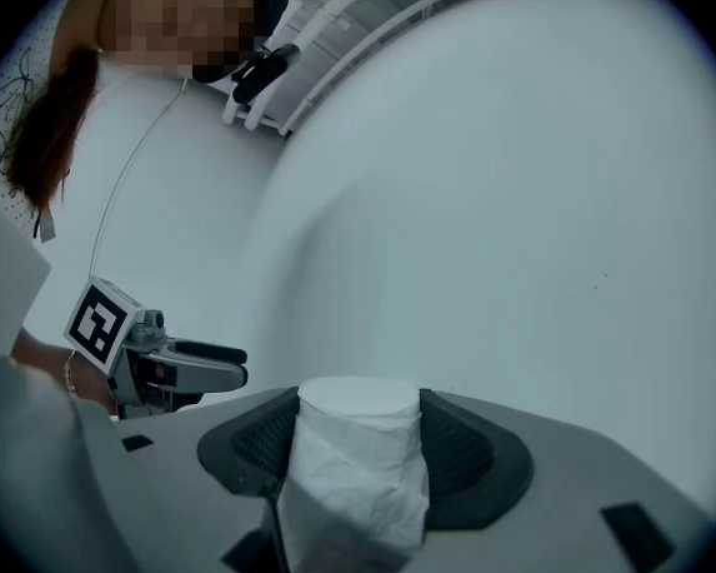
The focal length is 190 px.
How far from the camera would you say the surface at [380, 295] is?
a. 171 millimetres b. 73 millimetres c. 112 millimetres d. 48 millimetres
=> a
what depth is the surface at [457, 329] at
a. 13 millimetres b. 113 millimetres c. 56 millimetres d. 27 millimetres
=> b
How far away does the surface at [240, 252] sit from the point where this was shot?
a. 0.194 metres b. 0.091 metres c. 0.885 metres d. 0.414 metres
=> c
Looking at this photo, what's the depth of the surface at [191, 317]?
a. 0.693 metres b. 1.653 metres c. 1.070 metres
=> a
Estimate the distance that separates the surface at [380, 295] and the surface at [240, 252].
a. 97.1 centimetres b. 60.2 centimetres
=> a
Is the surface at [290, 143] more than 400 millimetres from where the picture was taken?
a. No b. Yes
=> b
